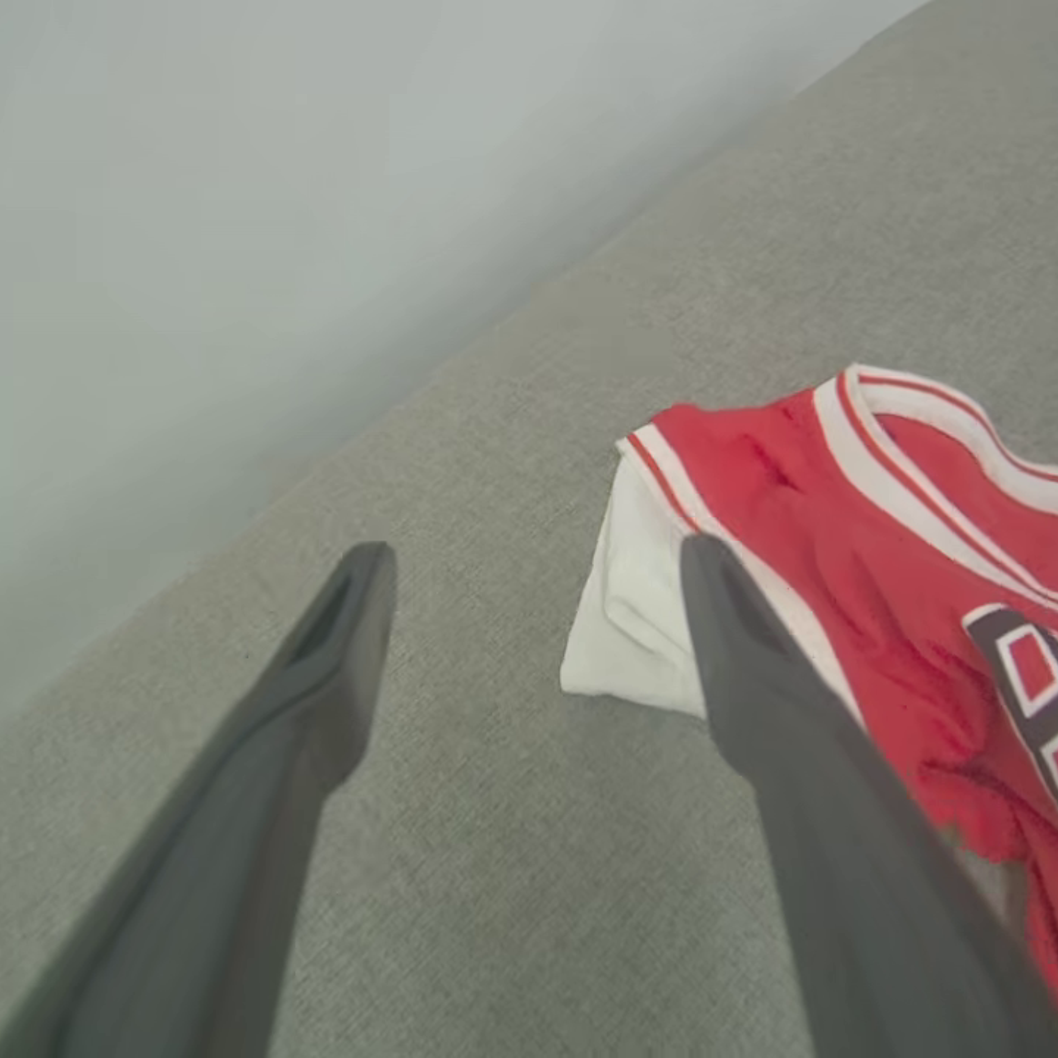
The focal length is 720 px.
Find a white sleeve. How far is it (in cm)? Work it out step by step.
Pixel: (626, 648)
Edges: (631, 699), (667, 506)
Span in the image = √((667 − 631)² + (699 − 506)²) = 196 px
Actual span ≈ 7.0 cm
Depth = focal length × actual span ÷ span in the image = 720 × 7.0 ÷ 196 = 25.7 cm
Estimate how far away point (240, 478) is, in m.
0.445
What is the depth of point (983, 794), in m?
0.184
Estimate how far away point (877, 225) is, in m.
0.342
